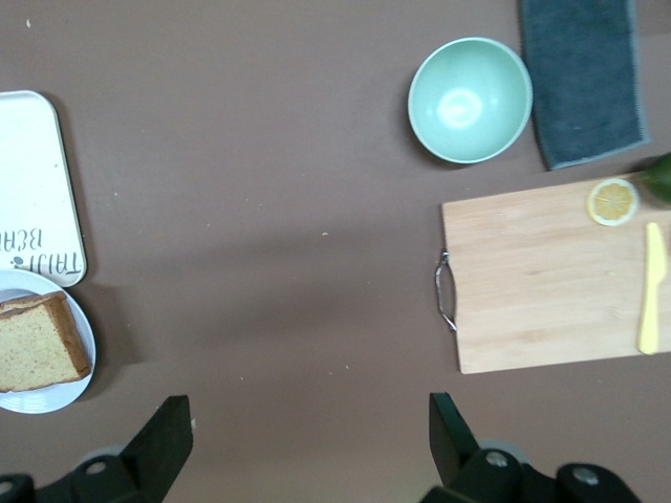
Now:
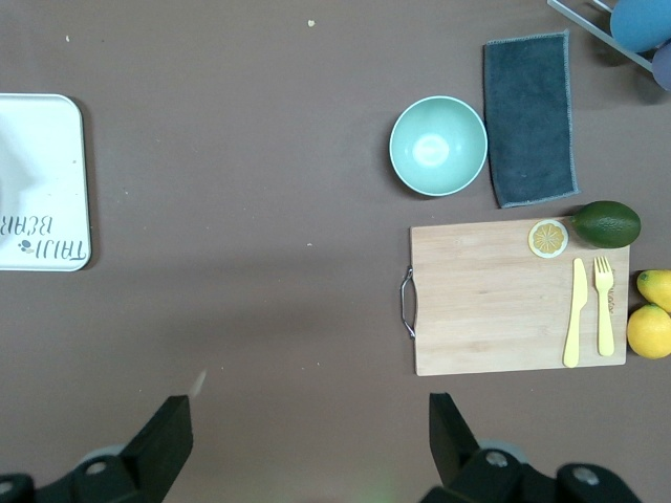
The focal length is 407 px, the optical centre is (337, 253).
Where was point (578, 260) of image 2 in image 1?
[652, 225]
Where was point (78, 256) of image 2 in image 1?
[73, 269]
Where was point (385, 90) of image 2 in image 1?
[398, 41]
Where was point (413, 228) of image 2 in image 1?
[445, 205]
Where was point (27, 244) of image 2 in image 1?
[20, 261]
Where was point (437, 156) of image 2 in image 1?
[468, 115]
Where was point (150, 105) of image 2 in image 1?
[129, 91]
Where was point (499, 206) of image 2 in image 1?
[548, 168]
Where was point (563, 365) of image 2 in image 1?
[638, 351]
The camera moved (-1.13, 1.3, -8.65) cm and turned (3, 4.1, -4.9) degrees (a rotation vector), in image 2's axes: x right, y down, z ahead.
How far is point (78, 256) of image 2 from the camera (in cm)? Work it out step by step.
Match in image 1: (73, 269)
Lens distortion: small
Without the rotation = (73, 269) rotated by (-3, -4.1, 4.9) degrees = (28, 267)
Disparity in x = 28 - 78 = -50 px
Pixels from centre = 28 - 337 = -309 px
Depth = (focal length * move right - pixels from centre * move ahead) / disparity = (407 * (-1.13) - (-309) * (-8.65)) / (-50) = (-459.91 - 2672.85) / (-50) = -3132.76 / (-50) = 62.7 cm
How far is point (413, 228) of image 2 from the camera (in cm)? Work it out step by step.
Match in image 1: (445, 205)
Lens distortion: small
Without the rotation = (445, 205) rotated by (-3, -4.1, 4.9) degrees = (417, 235)
Disparity in y = 235 - 228 = 7 px, too small to triangulate
Depth ≈ 61.3 cm
